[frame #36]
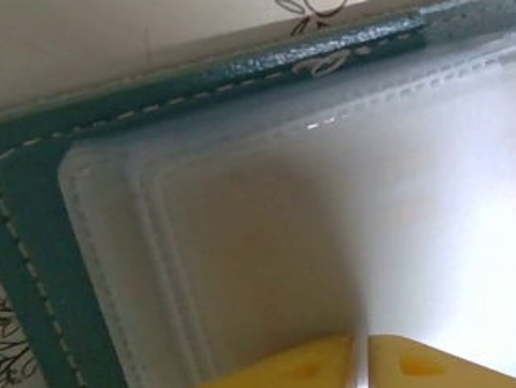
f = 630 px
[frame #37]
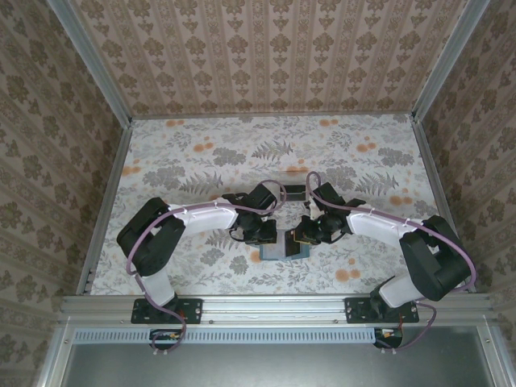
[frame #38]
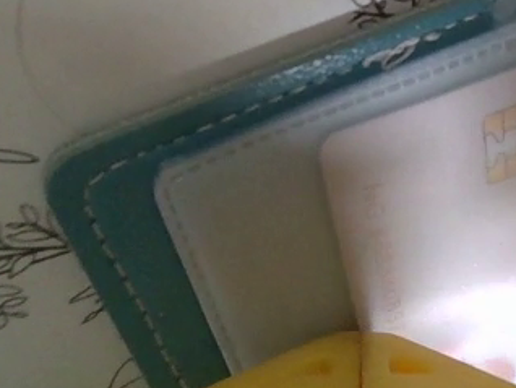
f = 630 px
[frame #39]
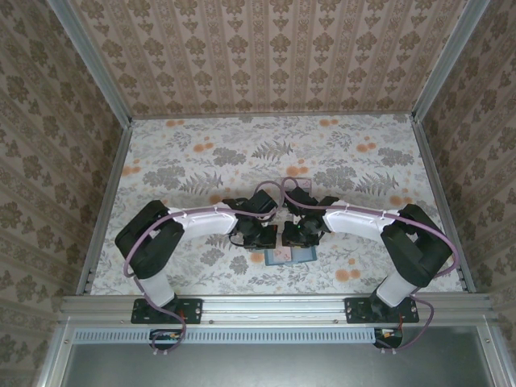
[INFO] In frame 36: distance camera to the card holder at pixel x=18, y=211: 7.5 cm
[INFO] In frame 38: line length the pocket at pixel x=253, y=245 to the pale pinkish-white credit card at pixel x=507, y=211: 3.7 cm
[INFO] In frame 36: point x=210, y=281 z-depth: 8.2 cm
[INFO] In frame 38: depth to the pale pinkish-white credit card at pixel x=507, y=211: 8.8 cm
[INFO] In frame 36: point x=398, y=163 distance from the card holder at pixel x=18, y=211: 4.6 cm
